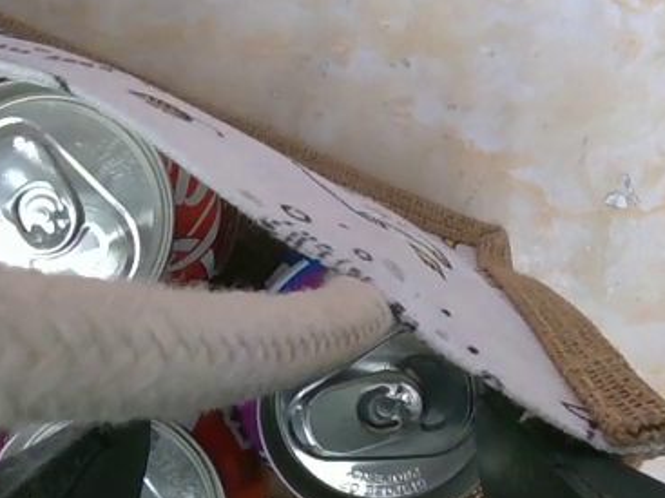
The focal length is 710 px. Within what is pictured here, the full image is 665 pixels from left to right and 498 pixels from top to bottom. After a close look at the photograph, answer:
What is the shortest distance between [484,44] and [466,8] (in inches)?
0.53

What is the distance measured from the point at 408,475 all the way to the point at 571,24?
0.17m

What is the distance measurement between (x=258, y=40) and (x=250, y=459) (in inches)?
5.94

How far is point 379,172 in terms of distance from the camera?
256 millimetres

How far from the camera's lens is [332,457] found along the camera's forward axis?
0.464 ft

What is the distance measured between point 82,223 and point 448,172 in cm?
14.6

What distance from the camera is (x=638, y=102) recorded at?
9.89 inches

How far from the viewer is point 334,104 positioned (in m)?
0.25

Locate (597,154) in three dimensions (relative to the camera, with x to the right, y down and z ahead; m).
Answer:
(0.093, -0.033, 0.254)

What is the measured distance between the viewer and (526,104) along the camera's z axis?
0.827 feet

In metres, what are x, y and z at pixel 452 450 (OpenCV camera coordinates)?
(0.025, 0.042, 0.146)

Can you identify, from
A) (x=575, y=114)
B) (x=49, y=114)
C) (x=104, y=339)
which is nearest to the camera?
(x=104, y=339)

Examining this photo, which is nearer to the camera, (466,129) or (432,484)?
(432,484)

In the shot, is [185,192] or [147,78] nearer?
[185,192]

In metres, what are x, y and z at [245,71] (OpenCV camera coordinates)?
(-0.030, -0.061, 0.253)

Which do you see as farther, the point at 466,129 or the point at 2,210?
the point at 466,129

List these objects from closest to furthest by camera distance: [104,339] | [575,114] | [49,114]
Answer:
[104,339], [49,114], [575,114]

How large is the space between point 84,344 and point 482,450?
0.10 meters

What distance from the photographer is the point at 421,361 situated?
0.464 ft

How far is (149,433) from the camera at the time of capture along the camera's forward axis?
0.15 meters

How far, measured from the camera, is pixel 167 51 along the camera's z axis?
253mm

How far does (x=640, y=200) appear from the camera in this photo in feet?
0.84

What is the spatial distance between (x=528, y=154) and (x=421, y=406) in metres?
0.14
